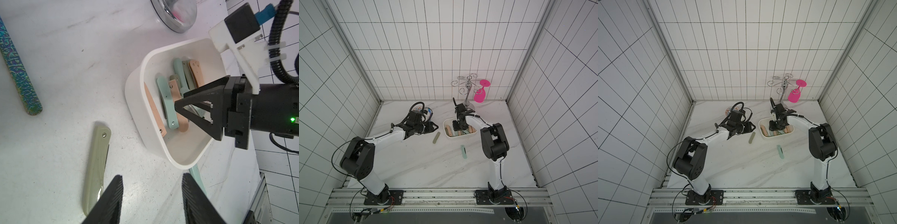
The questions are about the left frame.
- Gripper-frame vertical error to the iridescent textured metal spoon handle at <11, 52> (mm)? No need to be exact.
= up 67
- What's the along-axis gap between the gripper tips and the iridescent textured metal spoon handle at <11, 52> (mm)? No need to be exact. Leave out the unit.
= 82
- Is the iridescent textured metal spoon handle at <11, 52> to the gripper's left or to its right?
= left
